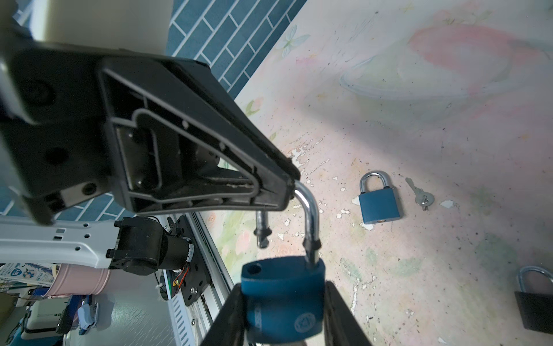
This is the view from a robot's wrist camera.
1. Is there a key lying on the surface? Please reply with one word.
Yes
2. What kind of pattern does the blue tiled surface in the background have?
It has rectangular, brick-like blue tiles separated by pale grout lines.
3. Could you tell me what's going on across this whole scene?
A black gripper reaches in from the left next to the shackle of an open blue padlock, which is held from below by dark fingertips. Another blue padlock, a key and a dark padlock at the right edge rest on a pale, worn surface with faded pink and green patches. Blue tiles, a white and black robotic arm and some clutter are visible on the left.
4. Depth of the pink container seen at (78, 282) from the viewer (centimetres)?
Roughly 51.0 centimetres
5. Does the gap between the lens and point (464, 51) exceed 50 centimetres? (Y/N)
N
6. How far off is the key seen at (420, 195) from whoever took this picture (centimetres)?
Roughly 25.4 centimetres
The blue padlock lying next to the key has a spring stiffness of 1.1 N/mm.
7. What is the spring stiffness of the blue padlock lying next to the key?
Its spring stiffness is 1.1 N/mm.
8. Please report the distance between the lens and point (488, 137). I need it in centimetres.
Roughly 24.1 centimetres
